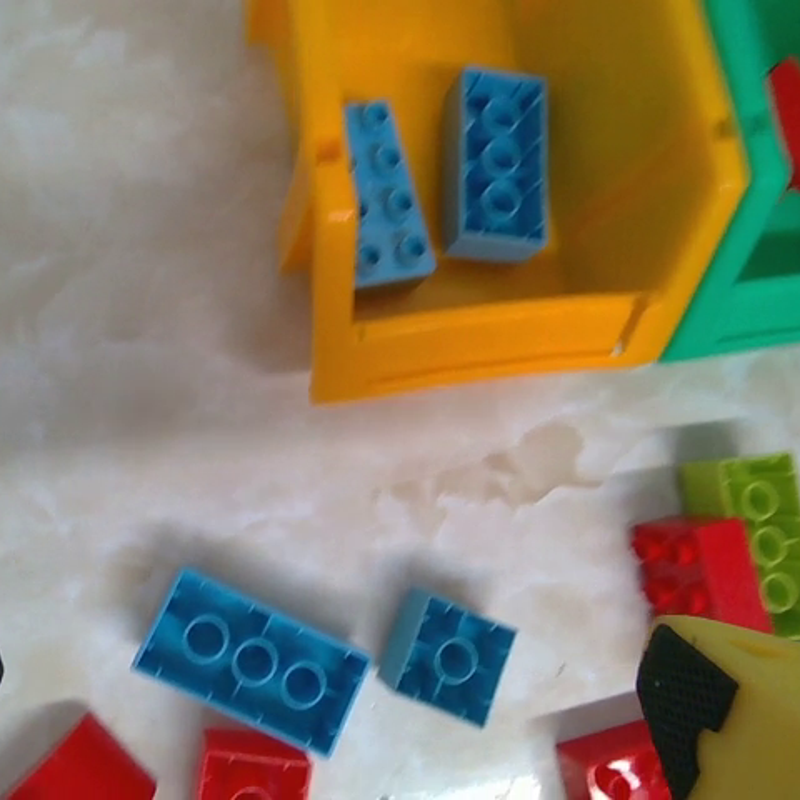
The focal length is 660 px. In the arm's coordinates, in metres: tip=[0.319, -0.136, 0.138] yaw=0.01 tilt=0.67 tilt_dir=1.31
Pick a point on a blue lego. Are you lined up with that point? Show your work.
Blue lego: at (230, 650)
Going straight down, the gripper lands at: (235, 579)
Error right in the picture ≈ -0.003 m
Error up in the picture ≈ -0.020 m
Picture right, in the arm's axes = (cos(yaw), sin(yaw)) = (cos(0.01), sin(0.01)) = (1.000, 0.010)
Picture up, in the arm's axes = (-sin(yaw), cos(yaw)) = (-0.010, 1.000)
Move = error right × picture right + error up × picture up = -0.003 × (1.000, 0.010) + (-0.020) × (-0.010, 1.000) = (-0.003, -0.020) m
Goal = tip + move = (0.319, -0.136) + (-0.003, -0.020) = (0.316, -0.156) m
Length of the move = √((-0.003)² + (-0.020)²) = 0.02022 m
Lined up (within 0.02 m)? 0.02022 ≥ 0.02, so no
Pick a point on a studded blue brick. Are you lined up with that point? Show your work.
Studded blue brick: at (494, 109)
Going straight down, the gripper lands at: (235, 579)
Error right in the picture ≈ 0.087 m
Error up in the picture ≈ 0.165 m
Picture right, in the arm's axes = (cos(yaw), sin(yaw)) = (cos(0.01), sin(0.01)) = (1.000, 0.010)
Picture up, in the arm's axes = (-sin(yaw), cos(yaw)) = (-0.010, 1.000)
Move = error right × picture right + error up × picture up = 0.087 × (1.000, 0.010) + 0.165 × (-0.010, 1.000) = (0.085, 0.166) m
Goal = tip + move = (0.319, -0.136) + (0.085, 0.166) = (0.404, 0.030) m
Length of the move = √(0.085² + 0.166²) = 0.186 m
Lined up (within 0.02 m)? 0.186 ≥ 0.02, so no
